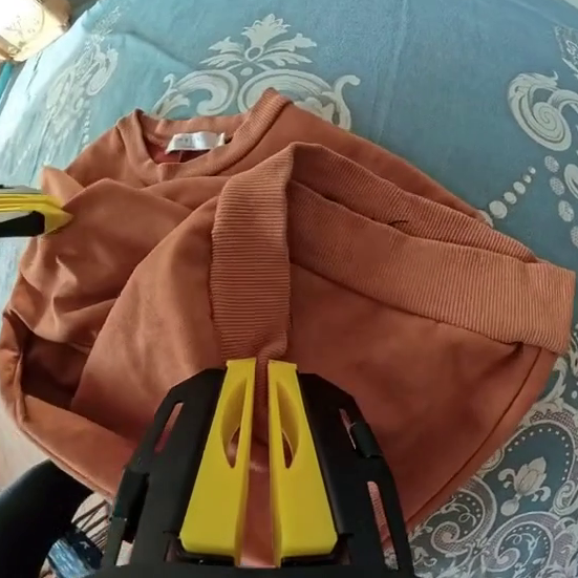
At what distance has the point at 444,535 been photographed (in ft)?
0.730

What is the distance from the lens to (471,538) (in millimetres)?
212

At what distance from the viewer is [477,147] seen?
264 mm

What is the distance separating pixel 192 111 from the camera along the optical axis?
1.206 ft

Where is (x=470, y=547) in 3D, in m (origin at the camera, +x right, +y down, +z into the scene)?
(0.220, 0.266, 0.209)

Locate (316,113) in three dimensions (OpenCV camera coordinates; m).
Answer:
(0.034, -0.200, 0.316)

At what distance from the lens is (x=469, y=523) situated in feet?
0.711

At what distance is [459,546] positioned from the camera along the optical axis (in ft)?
0.700

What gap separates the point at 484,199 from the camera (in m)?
0.259

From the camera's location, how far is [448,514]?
227 mm

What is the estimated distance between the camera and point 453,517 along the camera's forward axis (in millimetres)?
224

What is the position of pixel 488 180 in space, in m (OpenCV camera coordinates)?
(0.197, -0.119, 0.259)
